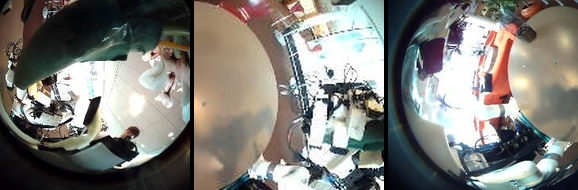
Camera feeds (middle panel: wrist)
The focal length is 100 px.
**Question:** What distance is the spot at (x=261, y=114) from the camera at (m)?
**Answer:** Around 0.495 metres

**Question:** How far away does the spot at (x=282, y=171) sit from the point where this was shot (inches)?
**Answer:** Around 13.6 inches

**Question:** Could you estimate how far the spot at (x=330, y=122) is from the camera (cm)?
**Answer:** Around 11.8 centimetres

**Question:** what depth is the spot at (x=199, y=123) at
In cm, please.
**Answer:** Around 21.8 centimetres

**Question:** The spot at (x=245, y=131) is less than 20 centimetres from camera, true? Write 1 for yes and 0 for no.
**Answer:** 0

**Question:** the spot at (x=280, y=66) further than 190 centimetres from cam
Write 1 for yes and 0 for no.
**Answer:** 1

